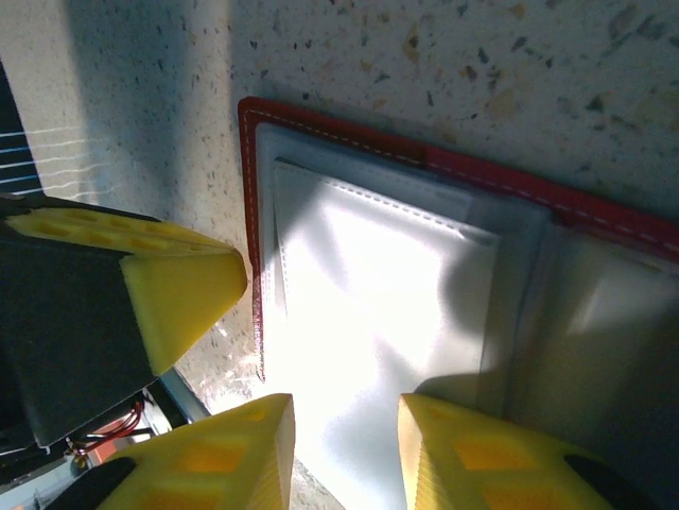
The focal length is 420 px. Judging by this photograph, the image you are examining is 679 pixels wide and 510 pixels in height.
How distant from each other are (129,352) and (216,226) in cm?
6.2

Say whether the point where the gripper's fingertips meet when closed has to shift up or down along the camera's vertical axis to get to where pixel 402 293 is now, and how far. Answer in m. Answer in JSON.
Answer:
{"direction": "up", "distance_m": 0.028}

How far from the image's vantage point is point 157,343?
4.35 inches

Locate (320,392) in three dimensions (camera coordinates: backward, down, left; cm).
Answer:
(-12.6, 4.0, 0.6)

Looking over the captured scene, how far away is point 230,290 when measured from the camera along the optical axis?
13.0 cm

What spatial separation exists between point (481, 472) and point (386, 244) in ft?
0.140

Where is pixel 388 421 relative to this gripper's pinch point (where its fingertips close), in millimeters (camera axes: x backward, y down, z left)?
(-12, 7, -11)

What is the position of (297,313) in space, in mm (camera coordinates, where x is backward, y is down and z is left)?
(-119, 16, 12)

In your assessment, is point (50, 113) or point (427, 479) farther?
point (50, 113)

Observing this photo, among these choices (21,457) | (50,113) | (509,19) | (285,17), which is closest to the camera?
(509,19)

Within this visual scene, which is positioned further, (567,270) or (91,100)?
(91,100)

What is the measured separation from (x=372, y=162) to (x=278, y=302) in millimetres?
58

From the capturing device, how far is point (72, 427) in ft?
0.360

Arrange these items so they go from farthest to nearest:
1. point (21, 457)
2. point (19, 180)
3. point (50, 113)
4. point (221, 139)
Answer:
1. point (19, 180)
2. point (50, 113)
3. point (21, 457)
4. point (221, 139)

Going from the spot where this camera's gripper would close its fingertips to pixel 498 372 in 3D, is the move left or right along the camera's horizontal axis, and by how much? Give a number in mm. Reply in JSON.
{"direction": "right", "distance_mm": 27}

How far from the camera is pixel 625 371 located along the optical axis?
61mm

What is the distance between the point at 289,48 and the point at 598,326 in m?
0.086

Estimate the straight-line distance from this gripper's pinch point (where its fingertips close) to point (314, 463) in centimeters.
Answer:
6.9

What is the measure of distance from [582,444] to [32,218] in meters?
0.142

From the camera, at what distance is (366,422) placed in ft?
0.371

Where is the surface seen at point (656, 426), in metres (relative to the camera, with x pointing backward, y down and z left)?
(-0.061, 0.025, -0.047)

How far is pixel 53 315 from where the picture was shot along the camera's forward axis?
0.330 ft

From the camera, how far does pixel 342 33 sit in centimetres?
8.5

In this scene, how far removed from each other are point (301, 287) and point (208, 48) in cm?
7.7

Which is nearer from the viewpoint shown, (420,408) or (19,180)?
(420,408)

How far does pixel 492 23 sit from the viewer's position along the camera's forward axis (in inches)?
2.47

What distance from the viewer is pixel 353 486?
0.436 ft
